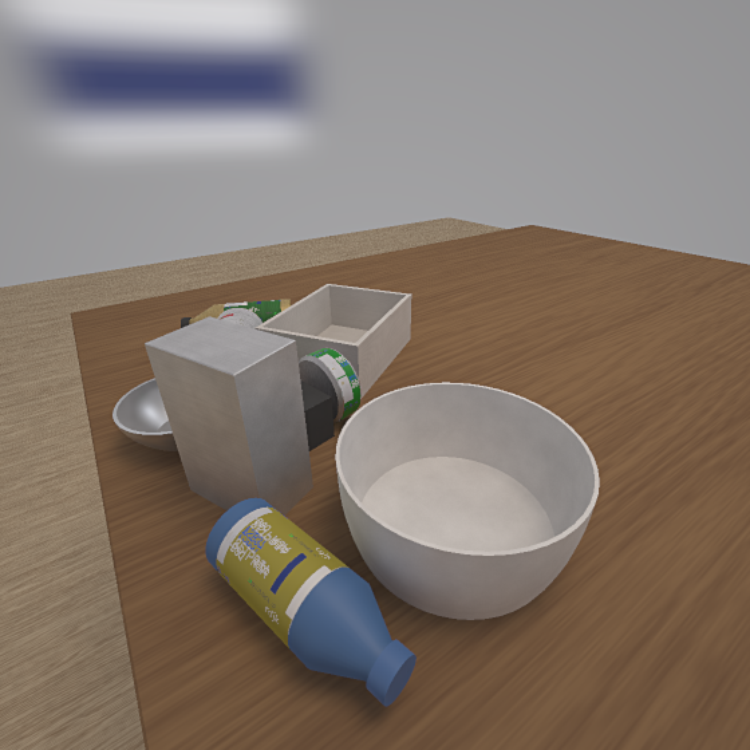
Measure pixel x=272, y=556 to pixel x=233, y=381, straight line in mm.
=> 121
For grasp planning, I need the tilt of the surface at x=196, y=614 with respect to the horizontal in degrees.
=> 0
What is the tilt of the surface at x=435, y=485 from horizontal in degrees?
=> 0
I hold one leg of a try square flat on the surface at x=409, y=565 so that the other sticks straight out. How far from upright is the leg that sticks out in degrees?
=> 86
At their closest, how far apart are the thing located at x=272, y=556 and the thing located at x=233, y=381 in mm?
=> 6
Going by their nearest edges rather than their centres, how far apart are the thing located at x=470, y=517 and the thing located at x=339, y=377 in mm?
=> 68
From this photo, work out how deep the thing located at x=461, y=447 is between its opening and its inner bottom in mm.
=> 82
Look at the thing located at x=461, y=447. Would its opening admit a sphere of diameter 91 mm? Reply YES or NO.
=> YES.
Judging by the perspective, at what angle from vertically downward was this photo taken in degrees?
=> 60
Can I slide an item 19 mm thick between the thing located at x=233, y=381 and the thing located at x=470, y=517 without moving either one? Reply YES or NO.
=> YES.
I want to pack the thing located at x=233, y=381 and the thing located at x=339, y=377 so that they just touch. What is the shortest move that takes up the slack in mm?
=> 81
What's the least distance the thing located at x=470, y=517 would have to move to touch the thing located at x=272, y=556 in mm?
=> 15
